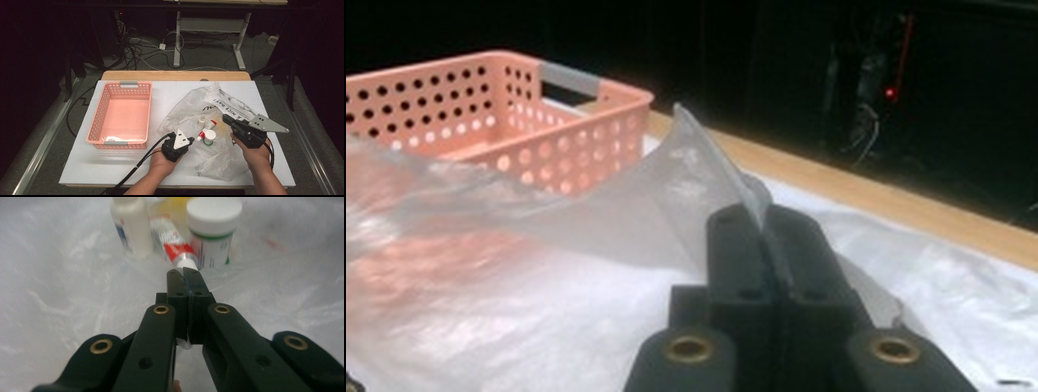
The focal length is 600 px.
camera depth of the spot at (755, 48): 1.7 m
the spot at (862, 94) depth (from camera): 2.0 m
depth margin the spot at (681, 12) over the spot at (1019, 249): 1.1 m
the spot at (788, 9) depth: 1.6 m
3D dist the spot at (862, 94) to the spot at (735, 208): 2.0 m
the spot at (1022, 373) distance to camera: 0.3 m
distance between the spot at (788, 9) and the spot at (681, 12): 0.3 m
